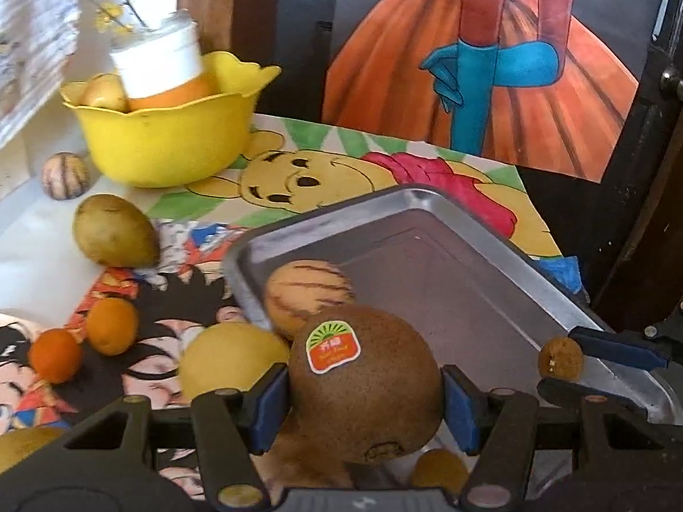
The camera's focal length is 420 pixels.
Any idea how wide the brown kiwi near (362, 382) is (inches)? It's about 2.0 inches across.
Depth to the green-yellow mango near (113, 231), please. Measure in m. Approximately 0.255 meters.
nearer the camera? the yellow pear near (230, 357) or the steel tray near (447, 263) The yellow pear sits closer.
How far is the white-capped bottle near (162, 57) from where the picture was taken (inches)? 11.7 inches, roughly.
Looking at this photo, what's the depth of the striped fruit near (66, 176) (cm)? That's 32.3 centimeters.
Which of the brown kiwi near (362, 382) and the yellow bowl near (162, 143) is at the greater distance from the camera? The farther one is the yellow bowl.
